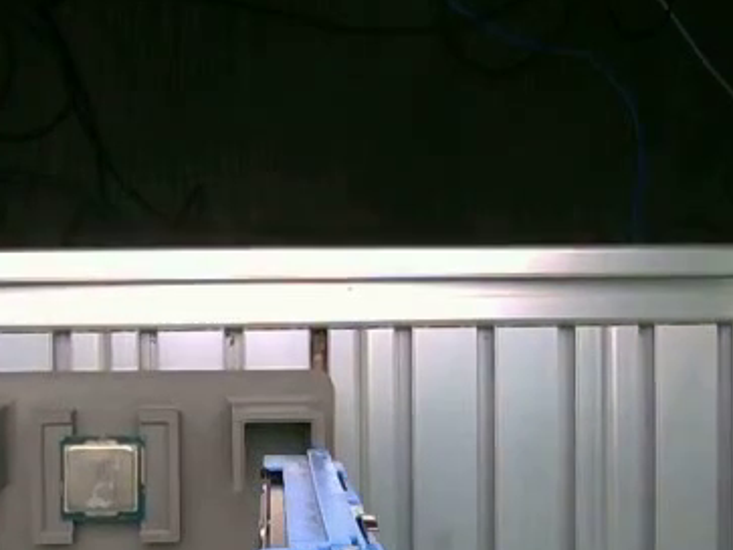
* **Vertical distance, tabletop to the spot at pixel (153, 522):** 0.019 m.
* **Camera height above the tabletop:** 0.374 m.
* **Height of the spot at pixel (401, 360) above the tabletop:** 0.000 m.
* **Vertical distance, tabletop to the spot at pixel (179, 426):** 0.019 m.
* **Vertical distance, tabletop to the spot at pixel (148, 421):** 0.020 m.
